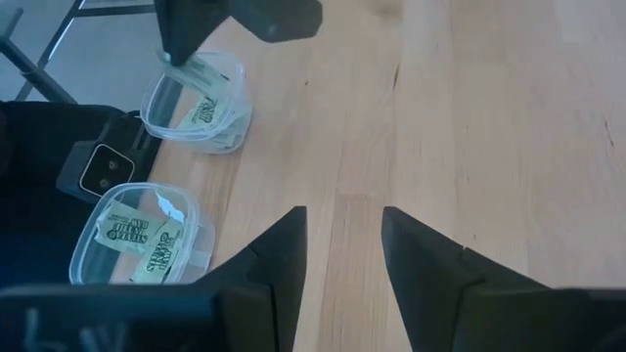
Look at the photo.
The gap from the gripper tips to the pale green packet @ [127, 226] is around 20.5 centimeters.
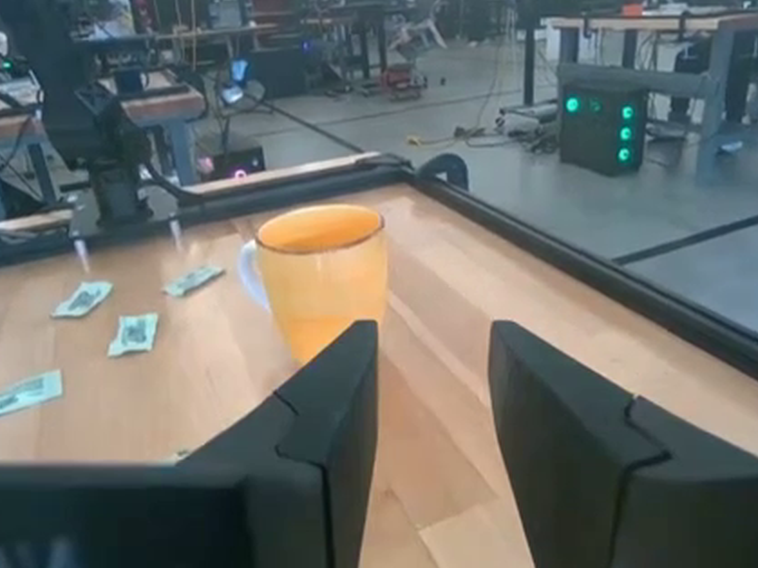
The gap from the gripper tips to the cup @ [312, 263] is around 26.0 centimeters.
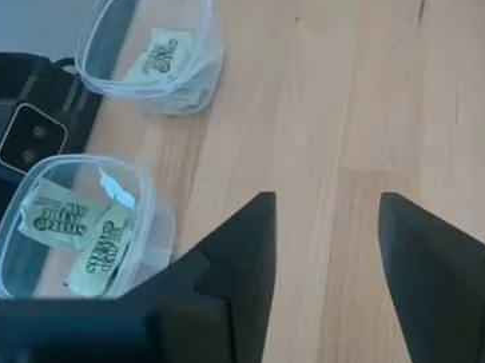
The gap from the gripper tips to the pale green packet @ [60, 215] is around 19.9 centimeters.
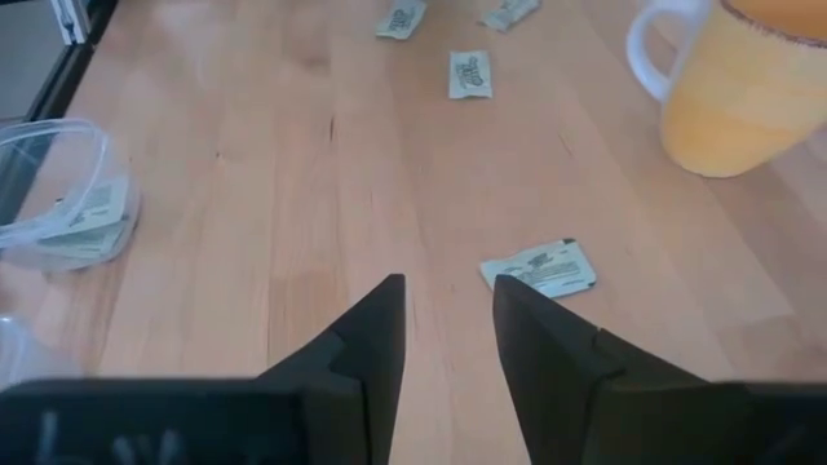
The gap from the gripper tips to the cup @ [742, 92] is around 21.0 centimeters.
